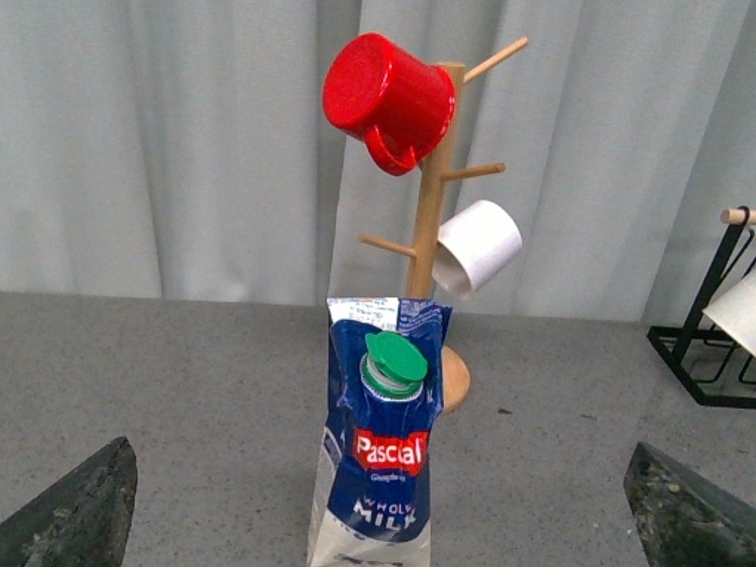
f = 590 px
Tell me which way, left or right, the TCP should go for the cup located at (x=391, y=99).
Answer:
right
Along the gripper's forward direction, how far do the fingertips have left to the cup located at (x=391, y=99)? Report lengths in cm. Leave out the unit.
Answer:
34.1
vertical distance from gripper axis to the cup located at (x=391, y=99) (gripper frame)? Report lengths in cm. Leave out the unit. Positive means up.
Answer:
2.0
